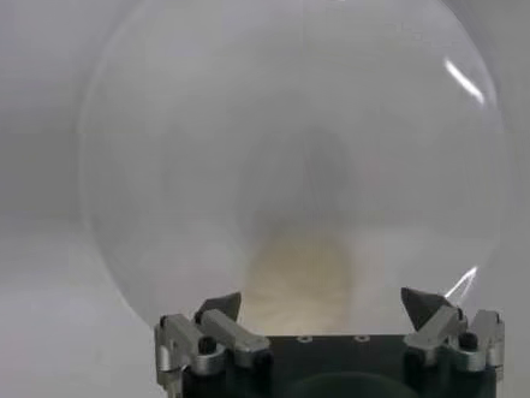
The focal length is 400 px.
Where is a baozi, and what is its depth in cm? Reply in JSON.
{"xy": [302, 274], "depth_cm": 31.9}
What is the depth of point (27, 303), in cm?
27.5
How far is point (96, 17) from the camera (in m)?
0.275
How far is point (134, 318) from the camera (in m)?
0.294
